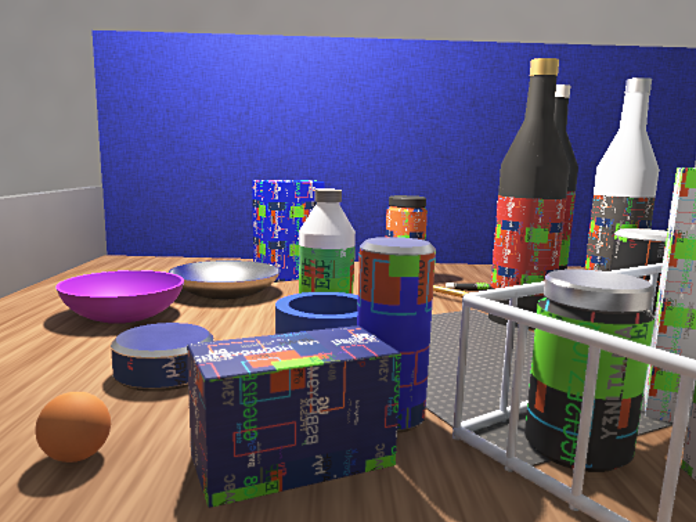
[request] Check whether the distance from the camera to the ball at (72,427) is below 20 centimetres. True or false?
[reply] false
[request] Guess how far the bowl at (121,285) is from the lens.
[reply] 70.4 centimetres
[request] depth check: the point at (267,424) beyond the bottle at (623,179)? True or false?
[reply] false
[request] As seen in the photo, which lies farther from the camera: the point at (325,333) or the point at (306,414)?
[reply] the point at (325,333)
[request] does the point at (343,338) exceed 28 centimetres in distance from the camera
True or false?
[reply] true
[request] Determine whether the point at (558,341) is located at a distance greater than 20 centimetres from the camera. True or false?
[reply] true
